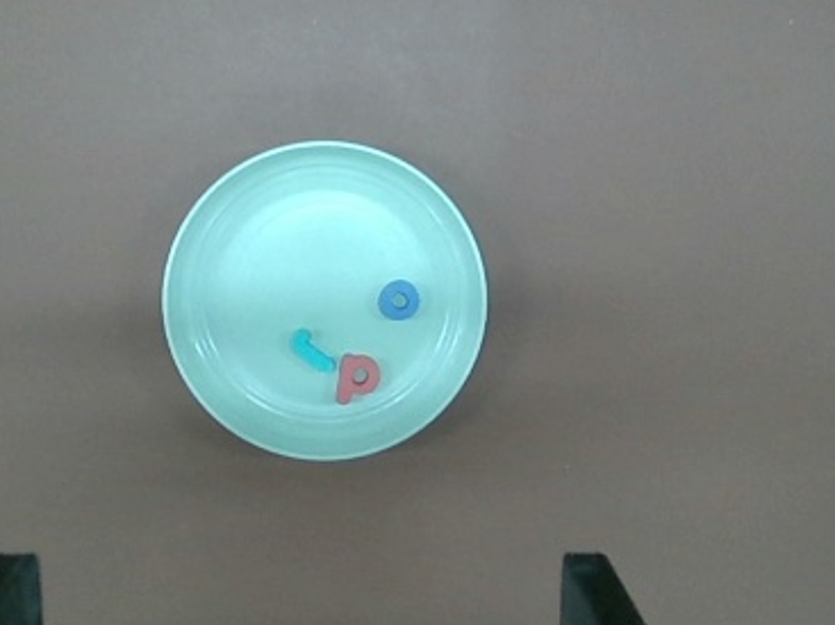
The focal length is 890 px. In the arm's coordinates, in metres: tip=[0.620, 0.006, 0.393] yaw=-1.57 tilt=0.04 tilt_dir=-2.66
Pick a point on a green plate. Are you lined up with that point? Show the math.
Green plate: pixel (271, 253)
Spot straight below the gripper: (332, 260)
Error right in the image ≈ -0.038 m
Error up in the image ≈ 0.006 m
Image right, in the arm's axes = (cos(yaw), sin(yaw)) = (cos(-1.57), sin(-1.57)) = (0.001, -1.000)
Image up, in the arm's axes = (-sin(yaw), cos(yaw)) = (1.000, 0.001)
Move = error right × image right + error up × image up = -0.038 × (0.001, -1.000) + 0.006 × (1.000, 0.001) = (0.006, 0.038) m
New position = tip + move = (0.620, 0.006) + (0.006, 0.038) = (0.626, 0.044) m
Distance to move = √(0.006² + 0.038²) = 0.038 m
Lined up (within 0.02 m)? 0.038 ≥ 0.02, so no
